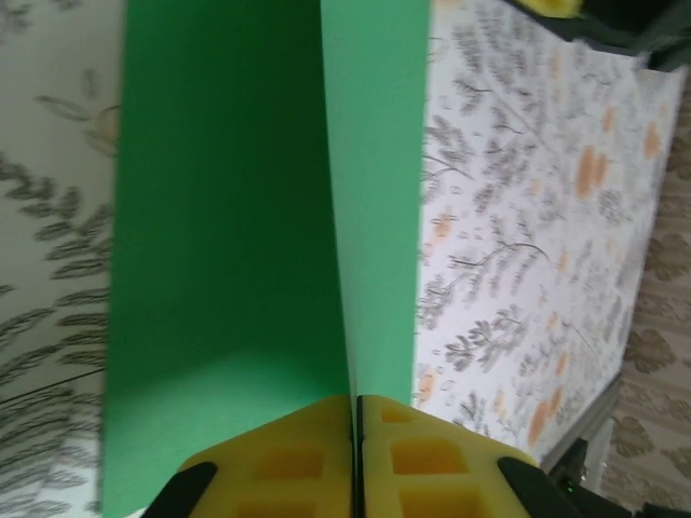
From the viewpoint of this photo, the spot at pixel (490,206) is 8 in away.
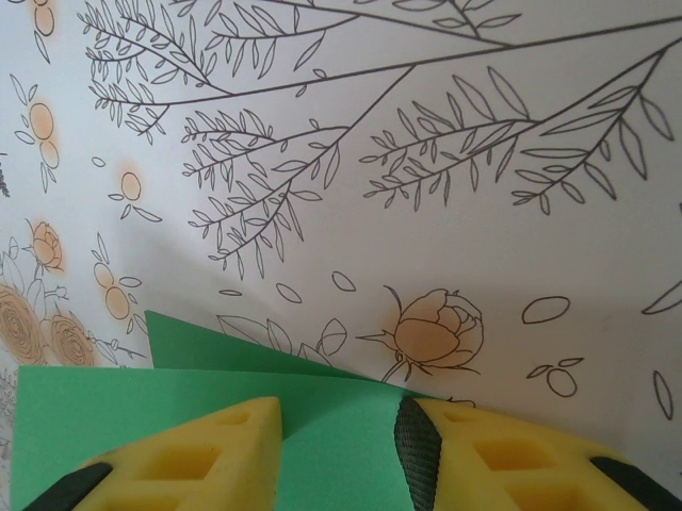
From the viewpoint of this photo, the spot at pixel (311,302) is 4 in away.
